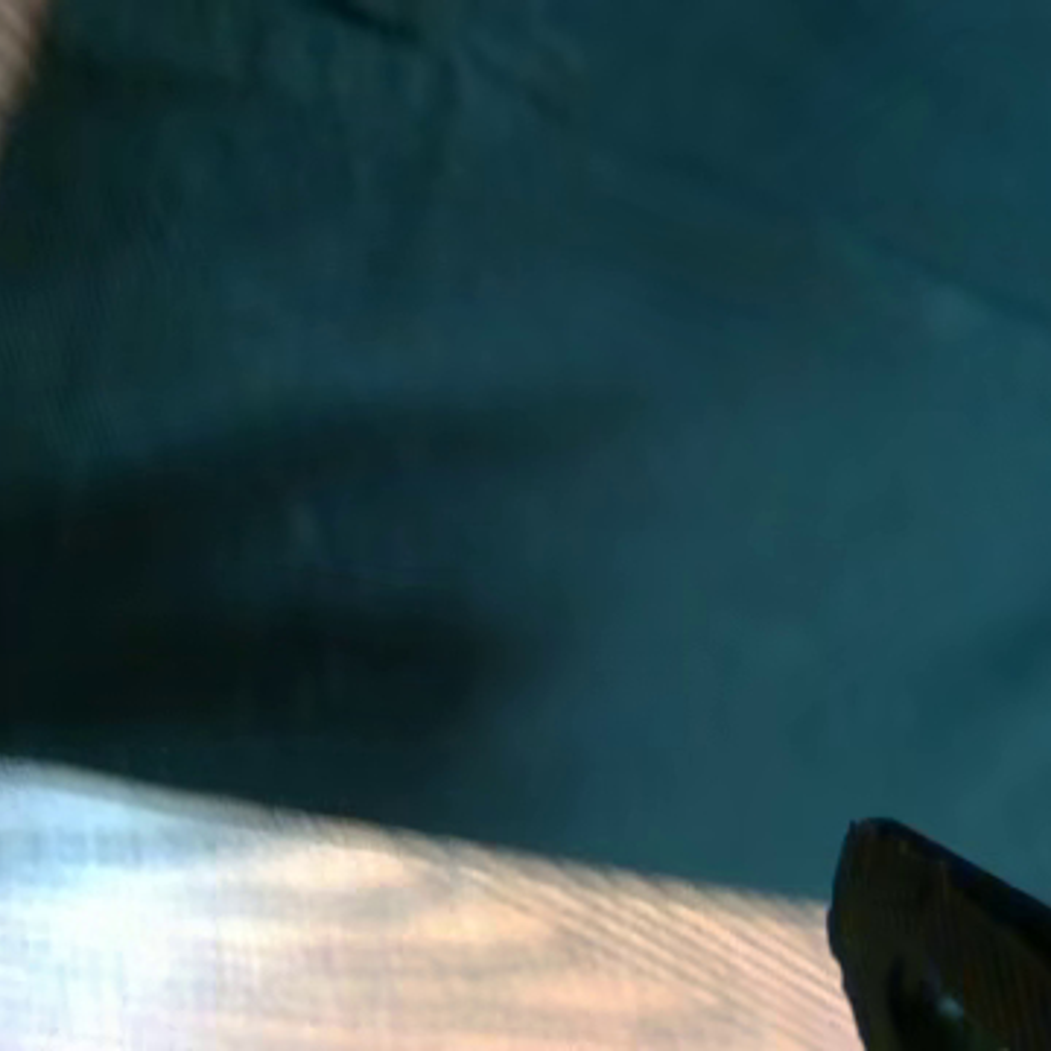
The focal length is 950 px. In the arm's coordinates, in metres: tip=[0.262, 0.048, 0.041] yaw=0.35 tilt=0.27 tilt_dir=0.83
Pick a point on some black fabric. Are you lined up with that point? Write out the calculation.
Black fabric: at (632, 448)
Going straight down, the gripper lands at: (314, 639)
Error right in the picture ≈ 0.050 m
Error up in the picture ≈ 0.028 m
Picture right, in the arm's axes = (cos(yaw), sin(yaw)) = (cos(0.35), sin(0.35)) = (0.939, 0.343)
Picture up, in the arm's axes = (-sin(yaw), cos(yaw)) = (-0.343, 0.939)
Move = error right × picture right + error up × picture up = 0.050 × (0.939, 0.343) + 0.028 × (-0.343, 0.939) = (0.037, 0.043) m
New position = tip + move = (0.262, 0.048) + (0.037, 0.043) = (0.299, 0.091) m
Length of the move = √(0.037² + 0.043²) = 0.057 m
Lined up (within 0.02 m)? 0.057 ≥ 0.02, so no
